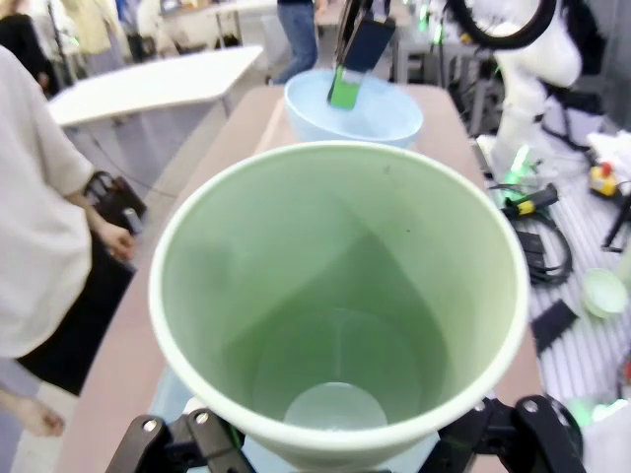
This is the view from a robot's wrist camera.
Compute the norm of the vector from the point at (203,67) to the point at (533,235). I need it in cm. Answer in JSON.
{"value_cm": 135.1}
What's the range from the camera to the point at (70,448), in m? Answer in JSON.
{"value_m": 0.323}
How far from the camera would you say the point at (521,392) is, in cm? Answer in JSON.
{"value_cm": 35.6}
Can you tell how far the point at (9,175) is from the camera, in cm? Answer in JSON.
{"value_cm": 38.8}
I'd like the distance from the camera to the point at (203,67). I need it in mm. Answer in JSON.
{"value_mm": 1330}
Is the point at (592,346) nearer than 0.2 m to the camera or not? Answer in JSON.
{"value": false}
